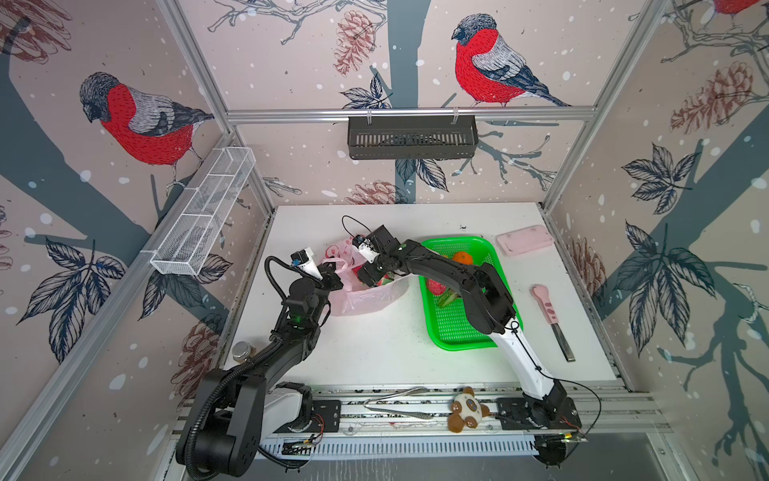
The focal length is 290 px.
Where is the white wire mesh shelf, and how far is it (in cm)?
(190, 243), 72.7 cm
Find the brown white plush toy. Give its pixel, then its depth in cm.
(466, 411), 72.5 cm
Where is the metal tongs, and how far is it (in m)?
(371, 403), 0.774 m
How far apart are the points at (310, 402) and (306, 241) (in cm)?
60.6
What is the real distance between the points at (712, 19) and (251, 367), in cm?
113.9
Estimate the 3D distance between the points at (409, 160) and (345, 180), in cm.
27.6
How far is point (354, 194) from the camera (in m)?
1.254
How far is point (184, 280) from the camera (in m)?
0.790
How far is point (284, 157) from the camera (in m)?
1.116
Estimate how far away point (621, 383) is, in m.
0.817
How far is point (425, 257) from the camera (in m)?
0.708
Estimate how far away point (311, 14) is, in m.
0.791
